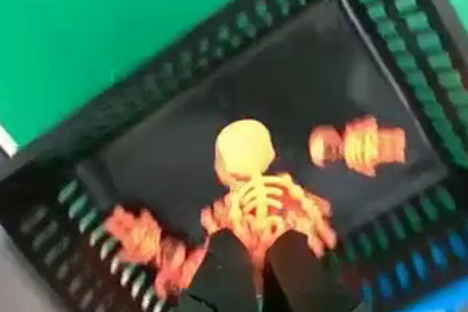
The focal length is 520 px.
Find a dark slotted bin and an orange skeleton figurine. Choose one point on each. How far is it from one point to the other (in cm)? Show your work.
Dark slotted bin: at (340, 45), depth ≈ 19.3 cm
Orange skeleton figurine: at (369, 147), depth ≈ 19.1 cm
Offset across the image ≈ 3.9 cm
Depth offset = 19.3 - 19.1 = 0.2 cm
Distance = √(offset across the image² + depth offset²) = √(3.9² + 0.2²) = 3.9 cm
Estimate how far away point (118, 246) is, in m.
0.21
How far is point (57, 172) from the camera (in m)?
0.20
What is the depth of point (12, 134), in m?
0.21
